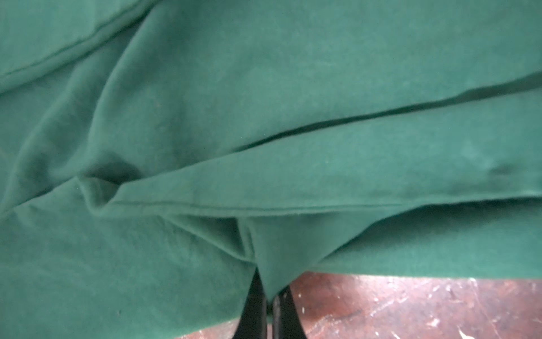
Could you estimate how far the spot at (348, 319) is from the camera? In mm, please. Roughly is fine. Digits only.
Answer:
95
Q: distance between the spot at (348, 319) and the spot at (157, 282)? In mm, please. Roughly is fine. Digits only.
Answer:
103
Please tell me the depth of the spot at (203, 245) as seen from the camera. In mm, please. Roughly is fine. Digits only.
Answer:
101
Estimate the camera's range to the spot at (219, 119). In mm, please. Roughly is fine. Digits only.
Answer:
90
